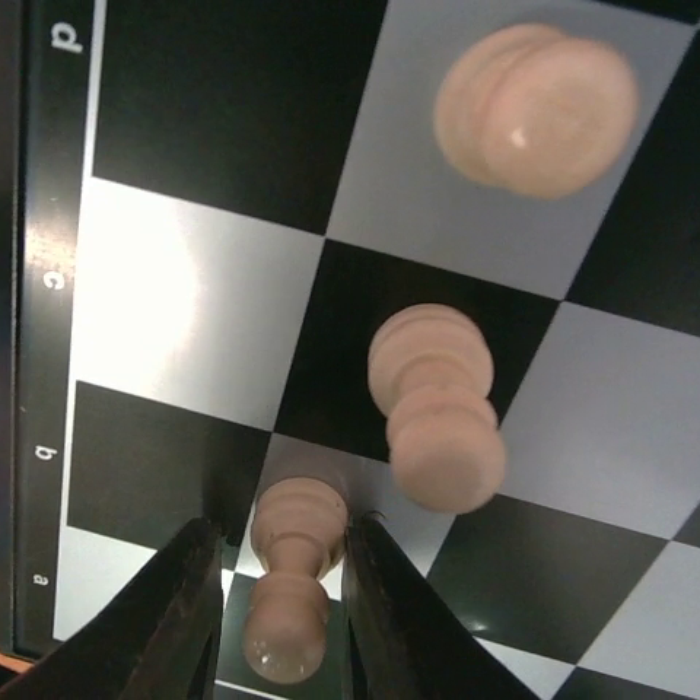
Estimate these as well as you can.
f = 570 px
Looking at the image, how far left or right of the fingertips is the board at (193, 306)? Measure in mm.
left: 13 mm
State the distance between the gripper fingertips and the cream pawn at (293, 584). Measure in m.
0.017 m
